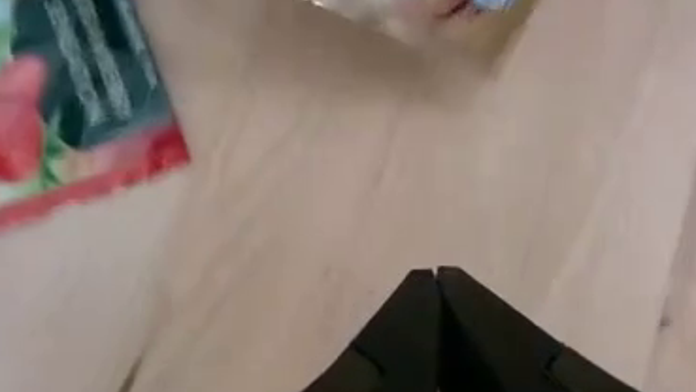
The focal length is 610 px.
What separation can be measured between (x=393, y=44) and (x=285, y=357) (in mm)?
90

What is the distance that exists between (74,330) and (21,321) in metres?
0.012

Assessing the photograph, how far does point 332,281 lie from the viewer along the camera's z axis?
161 millimetres

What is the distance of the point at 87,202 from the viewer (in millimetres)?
150

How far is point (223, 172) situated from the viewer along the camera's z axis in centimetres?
15.8

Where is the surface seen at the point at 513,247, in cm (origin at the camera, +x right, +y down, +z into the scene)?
(4.7, 1.5, 17.2)

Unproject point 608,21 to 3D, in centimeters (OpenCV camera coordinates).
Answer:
(8.1, -5.4, 18.6)

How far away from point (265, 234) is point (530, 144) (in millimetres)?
81

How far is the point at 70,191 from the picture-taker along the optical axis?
0.149m

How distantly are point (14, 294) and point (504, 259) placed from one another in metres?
0.126

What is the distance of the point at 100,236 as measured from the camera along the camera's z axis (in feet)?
0.492

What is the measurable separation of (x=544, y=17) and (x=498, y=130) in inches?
1.53

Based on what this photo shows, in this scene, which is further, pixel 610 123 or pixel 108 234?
pixel 610 123

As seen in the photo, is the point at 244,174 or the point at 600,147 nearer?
the point at 244,174

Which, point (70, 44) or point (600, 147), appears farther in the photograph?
point (600, 147)

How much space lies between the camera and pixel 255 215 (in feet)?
0.519

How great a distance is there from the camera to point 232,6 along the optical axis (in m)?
0.163

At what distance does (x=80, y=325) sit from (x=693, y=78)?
19.2 centimetres

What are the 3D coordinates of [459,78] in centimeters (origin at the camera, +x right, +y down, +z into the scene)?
(3.2, -3.4, 17.4)

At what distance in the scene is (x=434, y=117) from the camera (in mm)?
171

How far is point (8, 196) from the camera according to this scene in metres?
0.146
